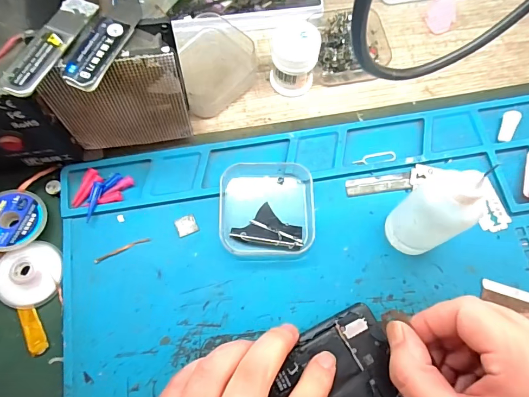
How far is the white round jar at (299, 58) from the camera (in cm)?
27.2
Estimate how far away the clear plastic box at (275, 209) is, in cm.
24.8
